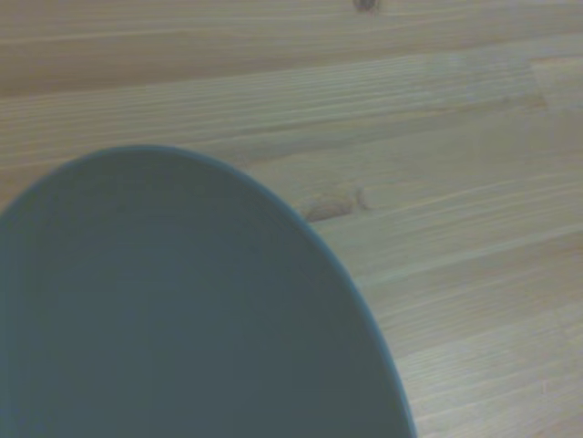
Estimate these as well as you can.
Prompt: Which is nearer to us in this shot, the spot at (195, 127) or the spot at (578, 182)?
Response: The spot at (195, 127) and the spot at (578, 182) differ in depth, and the closer of them is the spot at (195, 127).

Prompt: What's the camera depth reading for the spot at (487, 226)? Roughly is fine.
Response: The depth at the spot at (487, 226) is 0.38 meters.

Prompt: Check whether the spot at (117, 54) lies at a greater depth than the spot at (383, 27). (yes/no)
Response: no

Prompt: What is the depth value of the spot at (444, 414)? Roughly is fine.
Response: The distance from the camera to the spot at (444, 414) is 0.33 meters.

Prompt: What's the length of the vector from the spot at (195, 127) to the spot at (450, 360)? Roughly is fine.
Response: Between the spot at (195, 127) and the spot at (450, 360), the distance is 0.21 meters.

